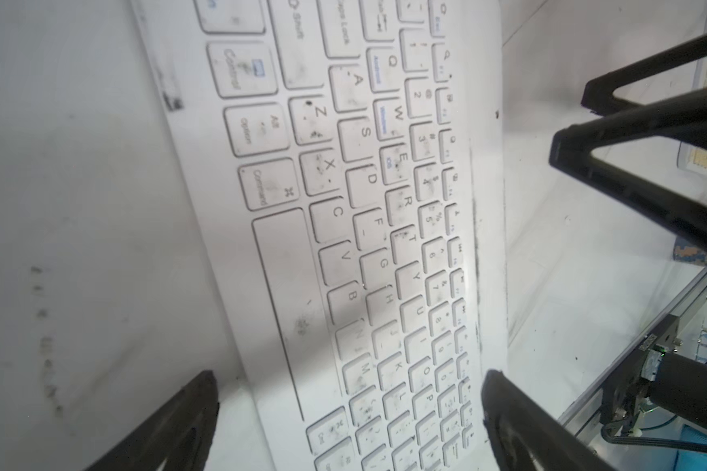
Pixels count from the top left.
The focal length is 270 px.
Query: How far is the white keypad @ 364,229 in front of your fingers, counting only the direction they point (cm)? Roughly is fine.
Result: Roughly 4 centimetres.
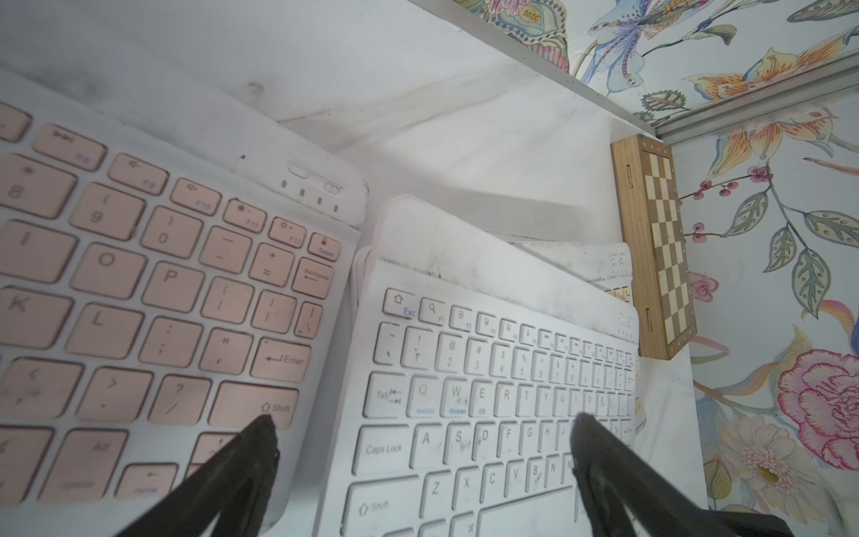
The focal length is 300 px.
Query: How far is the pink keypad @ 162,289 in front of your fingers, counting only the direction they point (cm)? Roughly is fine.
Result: Roughly 3 centimetres.
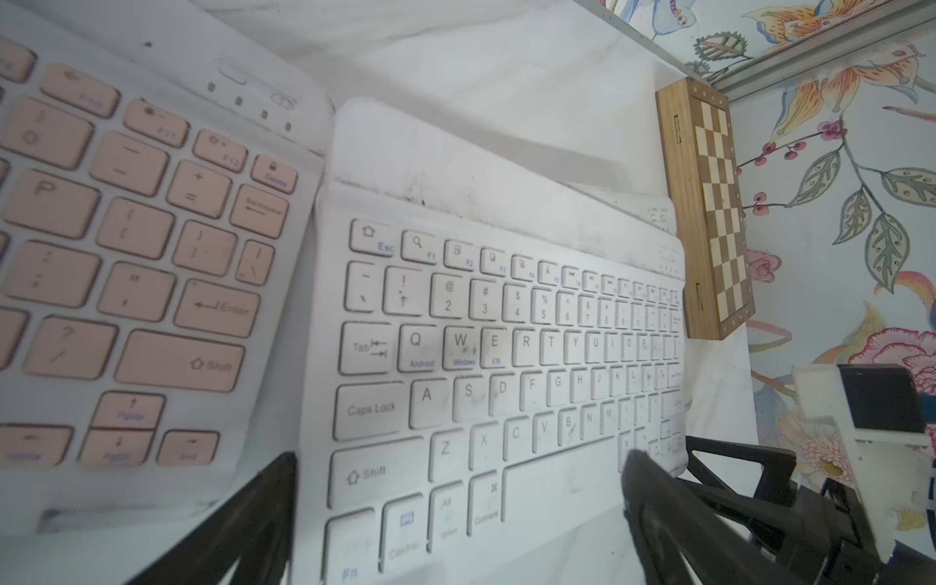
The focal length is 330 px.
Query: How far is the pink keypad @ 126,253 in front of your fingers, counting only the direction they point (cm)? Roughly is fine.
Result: Roughly 3 centimetres.
